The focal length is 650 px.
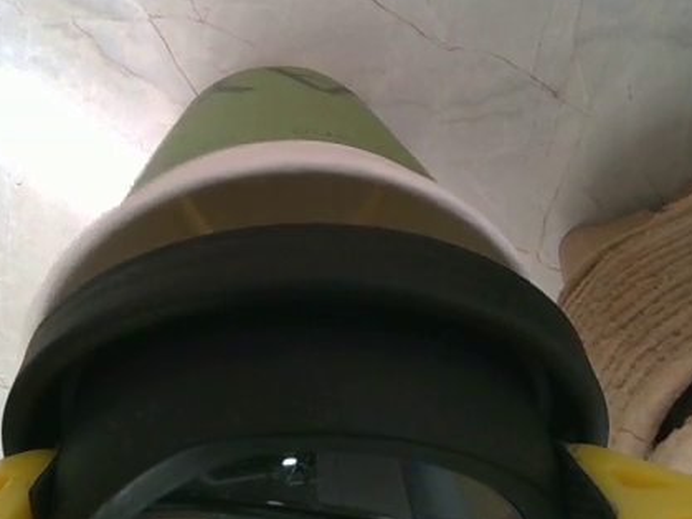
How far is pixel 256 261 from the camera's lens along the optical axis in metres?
0.072

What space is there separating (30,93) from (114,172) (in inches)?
1.31

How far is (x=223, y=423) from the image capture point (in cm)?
6.7

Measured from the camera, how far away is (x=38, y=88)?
18.0cm

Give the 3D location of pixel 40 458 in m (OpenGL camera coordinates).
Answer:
(-0.041, -0.026, -0.084)

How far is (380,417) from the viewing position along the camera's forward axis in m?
0.069

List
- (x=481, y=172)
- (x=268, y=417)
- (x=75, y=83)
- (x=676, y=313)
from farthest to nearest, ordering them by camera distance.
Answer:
(x=481, y=172), (x=75, y=83), (x=676, y=313), (x=268, y=417)

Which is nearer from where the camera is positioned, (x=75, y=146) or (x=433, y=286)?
(x=433, y=286)

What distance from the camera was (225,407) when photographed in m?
0.068

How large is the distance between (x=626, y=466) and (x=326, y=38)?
0.140 m

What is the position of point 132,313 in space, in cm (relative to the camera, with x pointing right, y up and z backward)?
(-2.5, -0.6, -7.4)

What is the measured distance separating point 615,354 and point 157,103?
0.141 meters

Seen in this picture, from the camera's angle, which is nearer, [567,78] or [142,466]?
[142,466]

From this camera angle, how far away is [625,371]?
0.516 ft

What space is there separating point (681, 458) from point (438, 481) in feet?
0.274

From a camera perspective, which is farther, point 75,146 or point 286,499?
point 75,146

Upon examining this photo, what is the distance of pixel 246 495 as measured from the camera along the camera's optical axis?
0.272 ft

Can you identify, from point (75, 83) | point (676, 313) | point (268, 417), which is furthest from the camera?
point (75, 83)

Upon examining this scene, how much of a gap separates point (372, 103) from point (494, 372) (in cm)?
13.0

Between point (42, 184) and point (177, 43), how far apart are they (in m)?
0.063

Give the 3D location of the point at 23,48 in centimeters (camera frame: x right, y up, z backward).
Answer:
(-9.1, 6.0, -17.5)

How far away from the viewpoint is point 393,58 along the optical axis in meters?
0.189

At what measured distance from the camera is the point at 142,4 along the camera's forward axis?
0.567 ft
